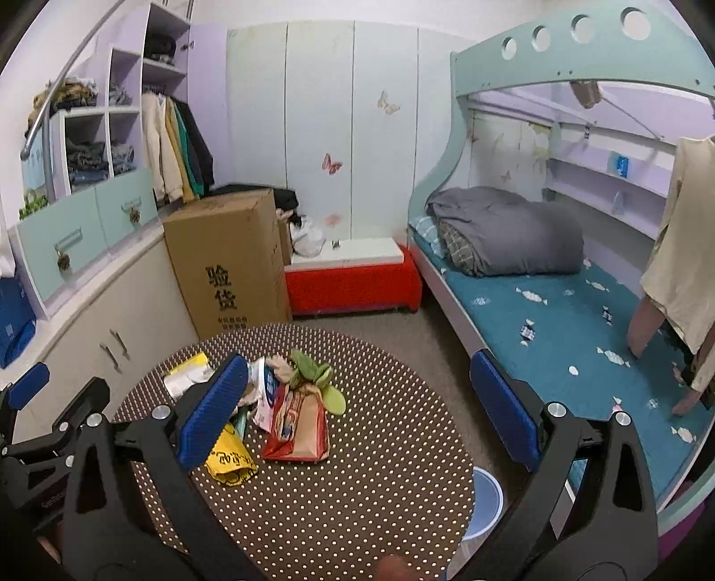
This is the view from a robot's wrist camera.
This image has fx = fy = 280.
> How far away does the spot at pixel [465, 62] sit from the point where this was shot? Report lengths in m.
1.159 m
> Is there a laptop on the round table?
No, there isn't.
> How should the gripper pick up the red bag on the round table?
Pinch it gently by an edge so that the bag doesn't tear or spill anything inside.
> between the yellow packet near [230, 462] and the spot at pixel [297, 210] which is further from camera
the spot at pixel [297, 210]
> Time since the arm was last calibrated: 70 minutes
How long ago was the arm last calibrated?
70 minutes ago
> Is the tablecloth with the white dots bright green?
No, it's dark brown.
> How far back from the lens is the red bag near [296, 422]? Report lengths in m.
0.301 m
